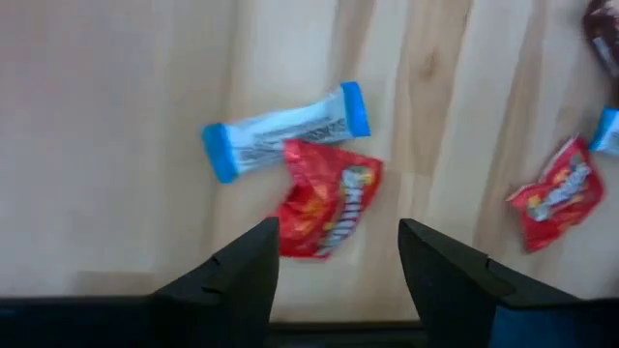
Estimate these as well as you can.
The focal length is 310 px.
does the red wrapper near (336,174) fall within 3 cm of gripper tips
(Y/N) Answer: N
